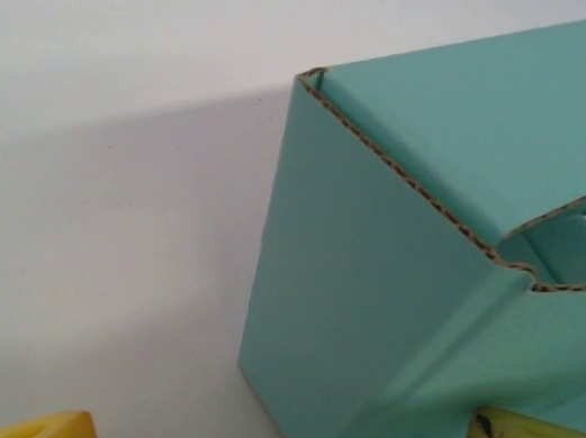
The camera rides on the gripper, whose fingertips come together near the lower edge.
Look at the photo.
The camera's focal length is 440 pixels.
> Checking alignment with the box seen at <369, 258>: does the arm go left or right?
Right
